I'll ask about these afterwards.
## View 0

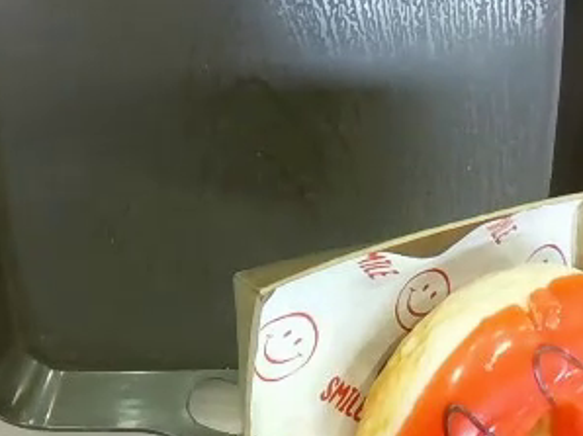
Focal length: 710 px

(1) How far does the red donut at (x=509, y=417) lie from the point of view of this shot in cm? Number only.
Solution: 15.5
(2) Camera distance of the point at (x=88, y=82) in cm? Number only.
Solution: 28.1
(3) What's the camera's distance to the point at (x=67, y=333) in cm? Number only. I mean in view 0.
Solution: 32.2
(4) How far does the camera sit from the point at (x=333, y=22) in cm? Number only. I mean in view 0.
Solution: 27.8
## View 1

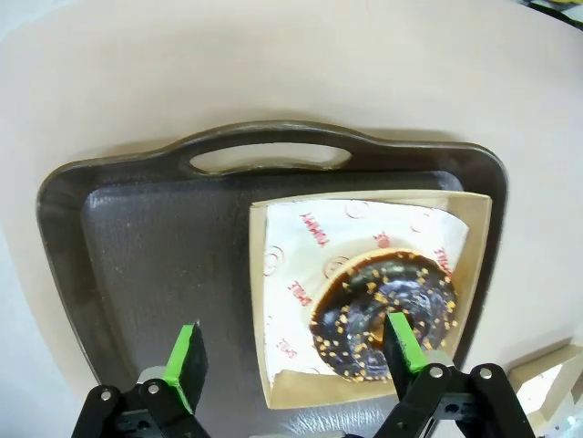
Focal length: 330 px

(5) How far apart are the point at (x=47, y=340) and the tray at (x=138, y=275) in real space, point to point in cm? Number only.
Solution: 13.7
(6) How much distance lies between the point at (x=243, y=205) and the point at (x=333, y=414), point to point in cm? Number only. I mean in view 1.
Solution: 20.3
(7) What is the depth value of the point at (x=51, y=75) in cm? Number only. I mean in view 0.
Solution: 27.8
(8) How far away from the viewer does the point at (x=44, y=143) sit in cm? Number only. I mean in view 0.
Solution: 28.8
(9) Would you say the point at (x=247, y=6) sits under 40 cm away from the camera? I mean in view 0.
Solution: Yes.
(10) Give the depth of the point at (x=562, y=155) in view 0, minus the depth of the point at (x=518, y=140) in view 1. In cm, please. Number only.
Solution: 11.4
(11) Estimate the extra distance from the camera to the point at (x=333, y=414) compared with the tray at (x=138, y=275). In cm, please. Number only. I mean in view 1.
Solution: 5.8
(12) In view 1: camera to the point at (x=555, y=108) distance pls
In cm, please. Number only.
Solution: 18.0
